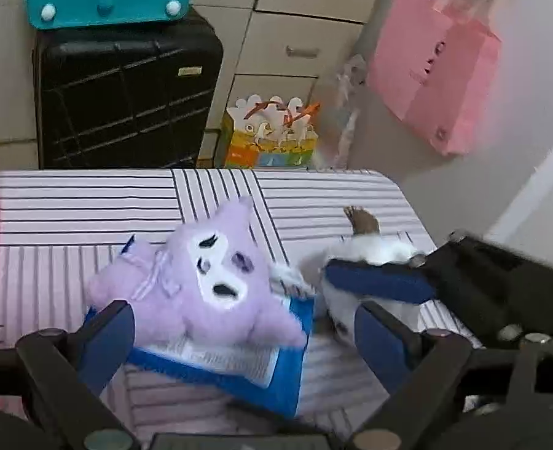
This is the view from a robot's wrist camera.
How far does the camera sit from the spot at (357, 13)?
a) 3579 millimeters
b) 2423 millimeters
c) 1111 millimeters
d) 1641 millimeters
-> c) 1111 millimeters
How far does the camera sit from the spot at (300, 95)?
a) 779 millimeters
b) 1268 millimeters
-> b) 1268 millimeters
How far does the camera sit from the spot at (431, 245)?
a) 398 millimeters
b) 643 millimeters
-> a) 398 millimeters
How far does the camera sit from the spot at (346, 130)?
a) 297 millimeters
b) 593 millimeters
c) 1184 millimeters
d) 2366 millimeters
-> c) 1184 millimeters
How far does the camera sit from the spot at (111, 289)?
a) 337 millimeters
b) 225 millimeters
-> b) 225 millimeters
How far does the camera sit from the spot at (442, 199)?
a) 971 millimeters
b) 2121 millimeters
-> a) 971 millimeters
